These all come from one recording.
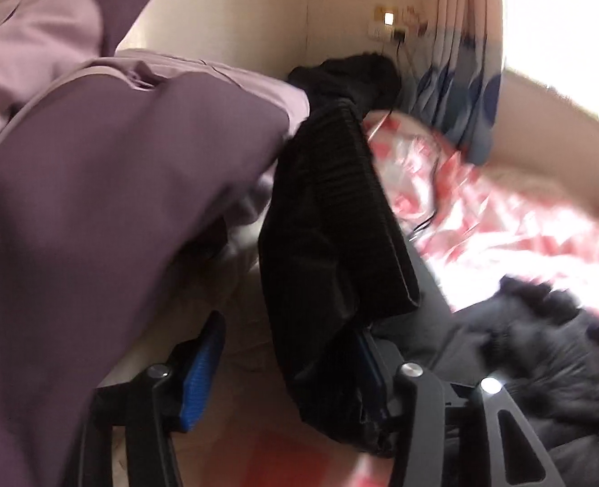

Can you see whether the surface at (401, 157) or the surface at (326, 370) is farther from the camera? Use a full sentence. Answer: Depth comparison of the surface at (401, 157) and the surface at (326, 370): the farther is the surface at (401, 157).
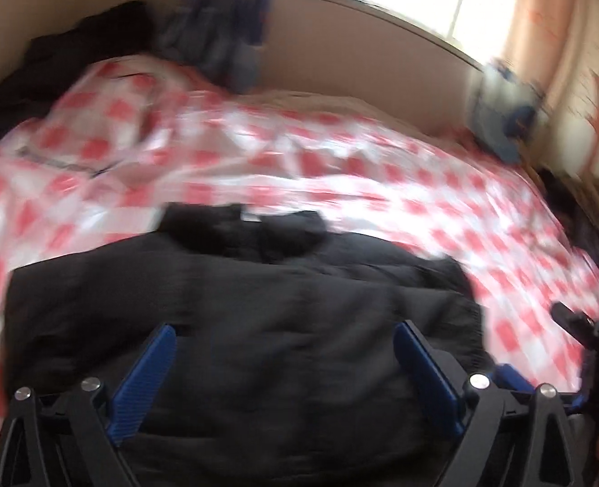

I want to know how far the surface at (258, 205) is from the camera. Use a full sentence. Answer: From the lens, the surface at (258, 205) is about 435 millimetres away.
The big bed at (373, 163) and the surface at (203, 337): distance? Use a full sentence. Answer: In the real scene, the big bed at (373, 163) and the surface at (203, 337) are separated by 564 millimetres, point to point.
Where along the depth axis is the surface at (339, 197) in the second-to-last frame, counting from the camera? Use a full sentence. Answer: Along the camera's viewing axis, the surface at (339, 197) in the second-to-last frame is 92 millimetres out.
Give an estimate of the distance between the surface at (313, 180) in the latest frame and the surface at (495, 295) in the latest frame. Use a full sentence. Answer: Measured point to point, the surface at (313, 180) in the latest frame and the surface at (495, 295) in the latest frame are 409 millimetres apart.
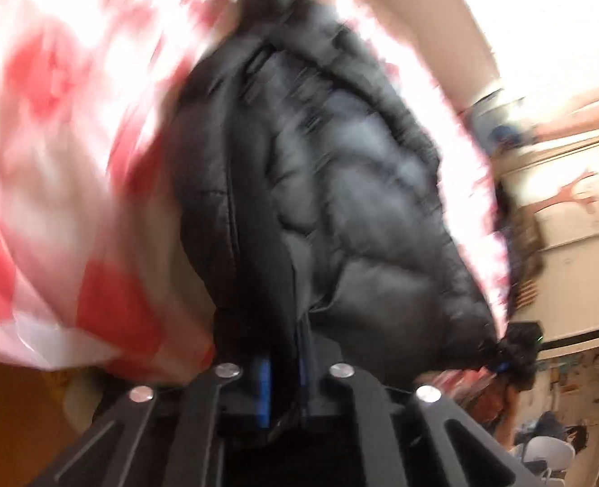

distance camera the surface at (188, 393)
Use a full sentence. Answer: Looking through the camera, the surface at (188, 393) is about 63 millimetres away.
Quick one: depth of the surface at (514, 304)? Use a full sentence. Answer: The depth of the surface at (514, 304) is 1065 millimetres.
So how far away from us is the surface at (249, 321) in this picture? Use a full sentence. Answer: From the viewpoint of this photo, the surface at (249, 321) is 99 millimetres away.
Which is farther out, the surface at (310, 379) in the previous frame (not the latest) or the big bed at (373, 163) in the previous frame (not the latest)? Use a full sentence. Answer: As for the surface at (310, 379) in the previous frame (not the latest) and the big bed at (373, 163) in the previous frame (not the latest), the farther away is the big bed at (373, 163) in the previous frame (not the latest).
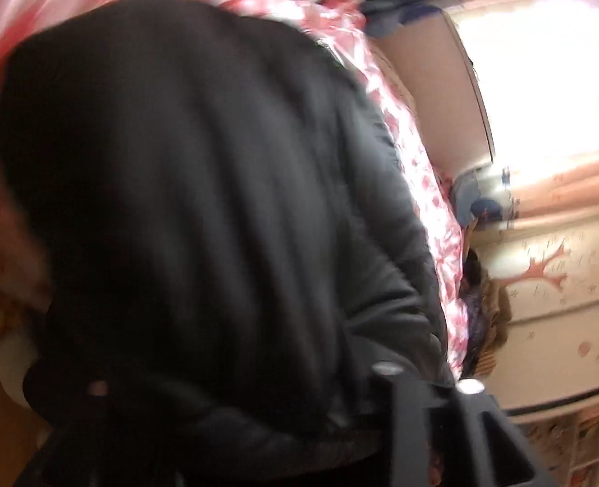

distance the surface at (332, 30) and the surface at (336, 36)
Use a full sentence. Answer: The Euclidean distance from the surface at (332, 30) to the surface at (336, 36) measures 22 millimetres.
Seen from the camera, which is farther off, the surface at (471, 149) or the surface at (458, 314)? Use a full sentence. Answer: As for the surface at (471, 149) and the surface at (458, 314), the farther away is the surface at (471, 149).
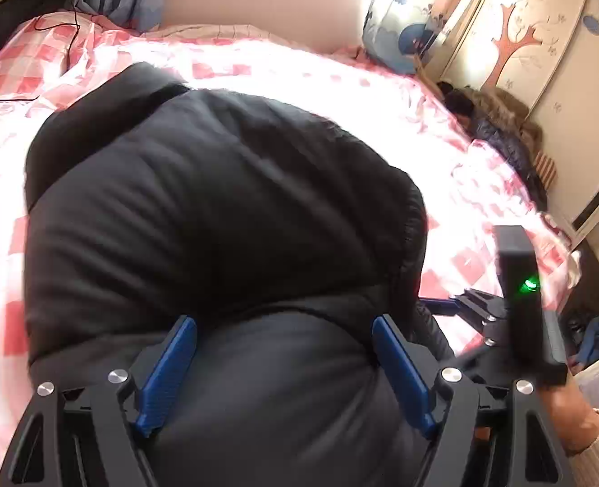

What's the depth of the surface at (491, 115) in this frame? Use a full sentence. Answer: Looking through the camera, the surface at (491, 115) is about 866 millimetres away.
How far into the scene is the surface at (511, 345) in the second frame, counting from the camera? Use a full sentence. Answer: The camera's distance to the surface at (511, 345) in the second frame comes out to 332 millimetres.
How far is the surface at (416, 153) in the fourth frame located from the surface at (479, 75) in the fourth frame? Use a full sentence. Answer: The actual distance between the surface at (416, 153) in the fourth frame and the surface at (479, 75) in the fourth frame is close to 611 millimetres.
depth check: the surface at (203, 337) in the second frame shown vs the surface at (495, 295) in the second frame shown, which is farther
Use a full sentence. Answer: Of the surface at (203, 337) in the second frame shown and the surface at (495, 295) in the second frame shown, the one sitting further away is the surface at (495, 295) in the second frame shown.
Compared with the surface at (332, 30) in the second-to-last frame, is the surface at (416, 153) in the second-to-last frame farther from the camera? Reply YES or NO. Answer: YES.
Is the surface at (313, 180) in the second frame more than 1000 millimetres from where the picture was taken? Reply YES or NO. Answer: NO.
